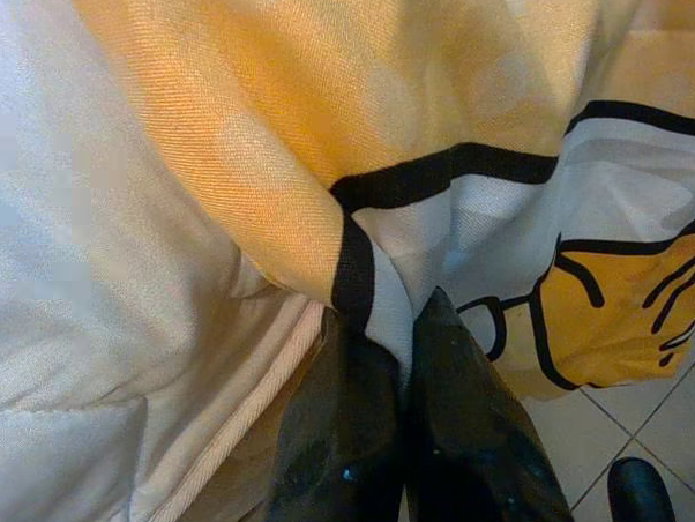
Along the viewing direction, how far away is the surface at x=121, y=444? about 10.1 centimetres
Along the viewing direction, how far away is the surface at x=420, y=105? about 6.9 centimetres
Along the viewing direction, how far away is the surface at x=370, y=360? about 6.4 centimetres
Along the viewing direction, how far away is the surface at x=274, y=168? about 6.4 centimetres
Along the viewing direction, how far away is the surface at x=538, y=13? about 8.3 centimetres
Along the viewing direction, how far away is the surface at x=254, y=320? about 11.0 centimetres
